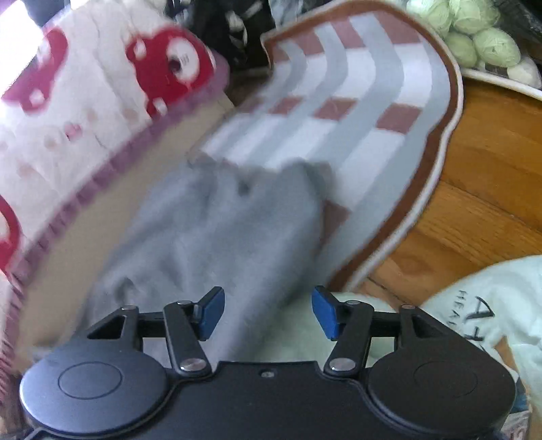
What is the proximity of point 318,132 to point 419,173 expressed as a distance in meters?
0.174

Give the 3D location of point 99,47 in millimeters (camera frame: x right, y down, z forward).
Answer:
(-362, -406, 345)

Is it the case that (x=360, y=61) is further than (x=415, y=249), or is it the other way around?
(x=360, y=61)

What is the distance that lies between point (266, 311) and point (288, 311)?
0.024 metres

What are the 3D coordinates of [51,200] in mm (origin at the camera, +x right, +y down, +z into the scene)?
(-486, -74, 418)

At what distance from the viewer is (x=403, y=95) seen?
29.1cm

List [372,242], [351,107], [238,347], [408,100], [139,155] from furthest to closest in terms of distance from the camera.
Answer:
[139,155] → [351,107] → [408,100] → [372,242] → [238,347]

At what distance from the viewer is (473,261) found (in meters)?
0.155

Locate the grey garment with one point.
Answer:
(216, 234)

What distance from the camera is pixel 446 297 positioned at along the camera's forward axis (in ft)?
0.447

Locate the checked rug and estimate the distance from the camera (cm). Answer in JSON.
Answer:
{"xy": [365, 101], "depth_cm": 33.1}

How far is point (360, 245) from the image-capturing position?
0.737 ft

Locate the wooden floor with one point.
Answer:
[481, 189]

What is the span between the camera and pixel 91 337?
6.4 centimetres

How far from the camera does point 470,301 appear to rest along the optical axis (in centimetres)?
11.7

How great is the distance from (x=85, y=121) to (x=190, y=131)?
25.9cm

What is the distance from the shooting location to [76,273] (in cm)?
51.4

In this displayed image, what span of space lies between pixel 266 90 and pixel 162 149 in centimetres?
29.1

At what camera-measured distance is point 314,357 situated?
0.172m

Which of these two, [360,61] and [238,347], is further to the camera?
[360,61]

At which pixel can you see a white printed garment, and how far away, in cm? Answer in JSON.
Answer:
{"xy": [474, 305], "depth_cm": 11.3}
